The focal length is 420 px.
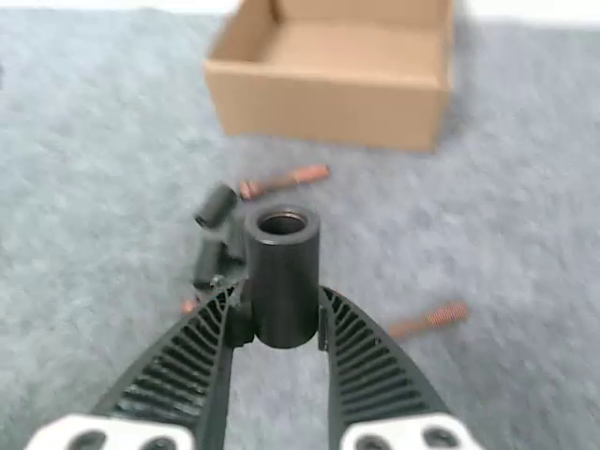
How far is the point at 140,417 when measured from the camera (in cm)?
7.9

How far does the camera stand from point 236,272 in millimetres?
300

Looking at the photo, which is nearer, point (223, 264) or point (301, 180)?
point (223, 264)

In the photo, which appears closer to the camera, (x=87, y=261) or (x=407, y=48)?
(x=87, y=261)

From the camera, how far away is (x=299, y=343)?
123 mm

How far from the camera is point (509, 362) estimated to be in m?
0.251

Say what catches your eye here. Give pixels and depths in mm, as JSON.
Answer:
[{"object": "upright black sleeve", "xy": [282, 267], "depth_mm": 109}]

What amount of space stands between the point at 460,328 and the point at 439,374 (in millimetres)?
33

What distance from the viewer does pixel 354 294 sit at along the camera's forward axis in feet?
0.928

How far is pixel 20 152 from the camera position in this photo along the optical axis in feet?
1.266

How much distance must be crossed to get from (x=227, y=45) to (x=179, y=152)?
0.101 meters

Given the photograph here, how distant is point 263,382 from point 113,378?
93 mm

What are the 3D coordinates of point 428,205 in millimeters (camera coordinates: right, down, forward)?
(99, -10, 319)

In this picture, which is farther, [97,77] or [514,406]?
[97,77]

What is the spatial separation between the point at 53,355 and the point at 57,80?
1.005 feet

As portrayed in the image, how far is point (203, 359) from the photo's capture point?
98mm

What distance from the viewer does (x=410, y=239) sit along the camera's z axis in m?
0.304

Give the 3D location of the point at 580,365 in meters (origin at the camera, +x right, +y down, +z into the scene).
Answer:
(0.165, 0.084, 0.246)
